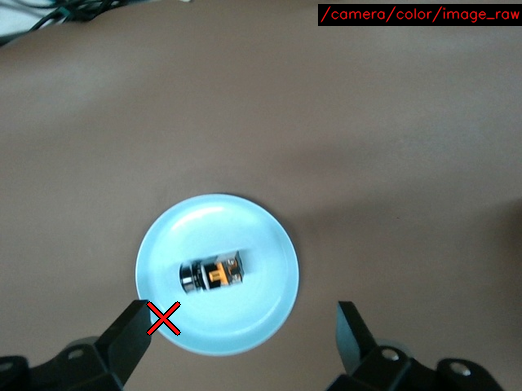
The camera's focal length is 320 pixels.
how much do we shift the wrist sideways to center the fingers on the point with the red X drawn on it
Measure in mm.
left 106 mm
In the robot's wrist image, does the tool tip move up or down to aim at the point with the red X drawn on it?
down
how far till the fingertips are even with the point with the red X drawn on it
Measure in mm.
194 mm
